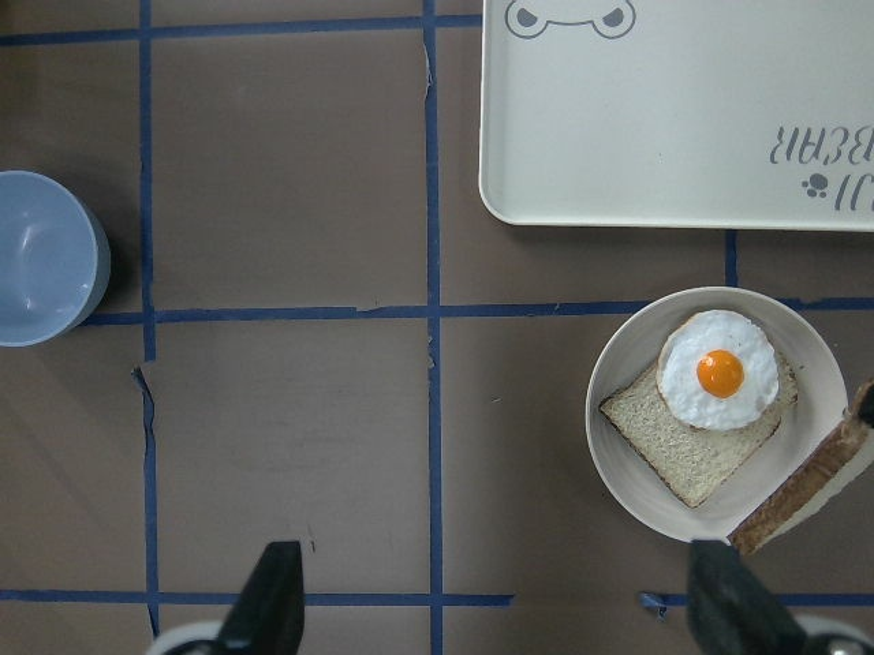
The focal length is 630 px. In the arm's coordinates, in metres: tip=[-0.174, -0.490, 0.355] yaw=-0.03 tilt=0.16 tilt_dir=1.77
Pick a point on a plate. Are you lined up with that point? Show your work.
Plate: at (632, 348)
Where the gripper would land: (476, 417)
Error right in the image ≈ 0.123 m
Error up in the image ≈ 0.054 m
Image right, in the arm's axes = (cos(yaw), sin(yaw)) = (cos(-0.03), sin(-0.03)) = (1.000, -0.030)
Image up, in the arm's axes = (-sin(yaw), cos(yaw)) = (0.030, 1.000)
Move = error right × image right + error up × image up = 0.123 × (1.000, -0.030) + 0.054 × (0.030, 1.000) = (0.125, 0.050) m
New position = tip + move = (-0.174, -0.490) + (0.125, 0.050) = (-0.049, -0.440) m
Distance to move = √(0.125² + 0.050²) = 0.135 m
Lined up (within 0.02 m)? 0.135 ≥ 0.02, so no
